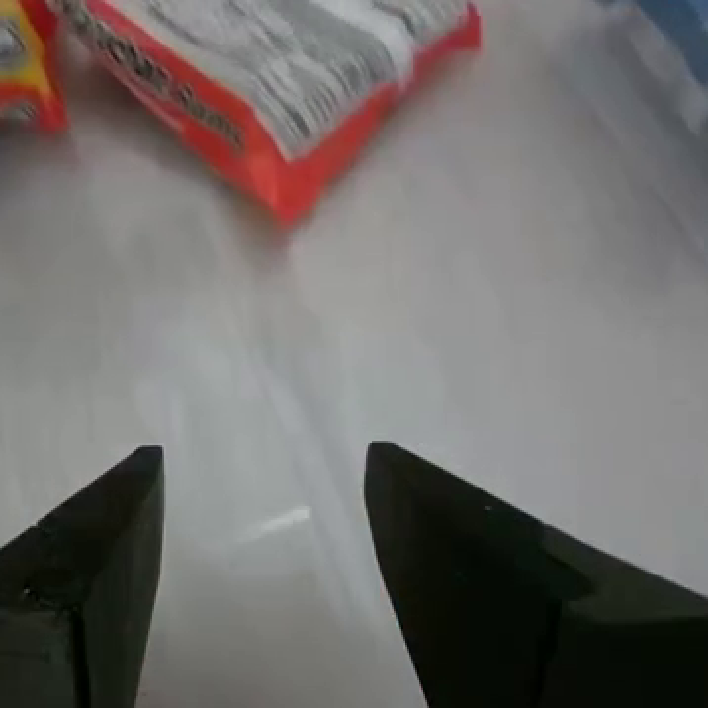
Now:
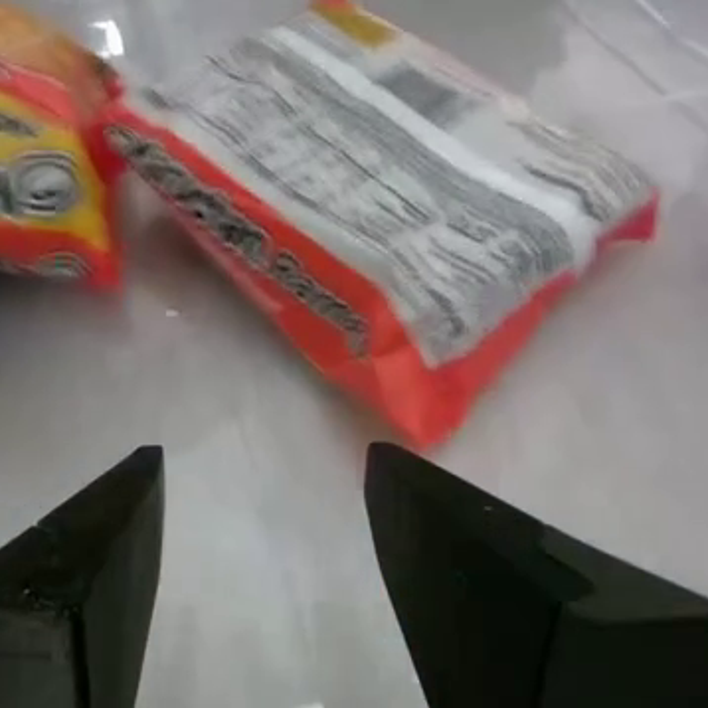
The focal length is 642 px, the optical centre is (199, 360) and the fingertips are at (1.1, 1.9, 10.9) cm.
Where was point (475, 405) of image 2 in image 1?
[331, 189]
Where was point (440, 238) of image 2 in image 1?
[295, 63]
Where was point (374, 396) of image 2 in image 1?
[250, 185]
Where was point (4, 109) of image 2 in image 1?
out of view
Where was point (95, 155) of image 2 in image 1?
[33, 16]
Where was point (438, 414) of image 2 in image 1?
[294, 196]
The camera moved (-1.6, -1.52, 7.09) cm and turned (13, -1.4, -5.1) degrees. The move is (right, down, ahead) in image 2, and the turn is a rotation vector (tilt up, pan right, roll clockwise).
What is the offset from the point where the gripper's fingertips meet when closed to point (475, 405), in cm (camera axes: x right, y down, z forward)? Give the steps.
In image 1: (331, 189)
Lens distortion: small
Corrected for the turn = (331, 189) rotated by (-13, 1.4, 5.1) degrees = (351, 350)
Parallax in x = 351 - 475 = -124 px
Pixels from centre = 351 - 199 = 152 px
Depth = (focal length · move right - pixels from centre · move ahead) / parallax = (642 · (-1.6) - 152 · 7.09) / (-124) = (-1027.2 - 1077.68) / (-124) = -2104.88 / (-124) = 17.0 cm
Right of the camera = (x - centre x) · depth / focal length = (475 - 199) · 17.0 / 642 = 7.3 cm
Down from the camera = (y - centre y) · depth / focal length = (405 - 360) · 17.0 / 642 = 1.2 cm
From the fingertips = (right, down, depth) - fingertips = (7.3, 1.2, 17.0) - (1.1, 1.9, 10.9) = (6.2, -0.7, 6.1) cm
Would the fingertips close on that exact spot? no
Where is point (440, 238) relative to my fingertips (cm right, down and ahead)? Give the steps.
In image 1: (295, 63)
Lens distortion: small
Corrected for the turn = (295, 63) rotated by (-13, 1.4, 5.1) degrees = (322, 234)
Parallax in x = 322 - 440 = -118 px
Pixels from centre = 322 - 199 = 123 px
Depth = (focal length · move right - pixels from centre · move ahead) / parallax = (642 · (-1.6) - 123 · 7.09) / (-118) = (-1027.2 - 872.07) / (-118) = -1899.27 / (-118) = 16.1 cm
Right of the camera = (x - centre x) · depth / focal length = (440 - 199) · 16.1 / 642 = 6.0 cm
Down from the camera = (y - centre y) · depth / focal length = (238 - 360) · 16.1 / 642 = -3.1 cm
From the fingertips = (right, down, depth) - fingertips = (6.0, -3.1, 16.1) - (1.1, 1.9, 10.9) = (4.9, -5.0, 5.2) cm
Would the fingertips close on that exact spot? no
